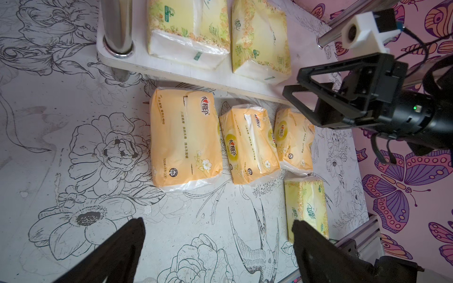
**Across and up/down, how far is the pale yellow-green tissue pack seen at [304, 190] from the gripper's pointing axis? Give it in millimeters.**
right 182mm, then down 158mm

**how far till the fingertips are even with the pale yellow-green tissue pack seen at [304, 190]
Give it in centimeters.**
19.5cm

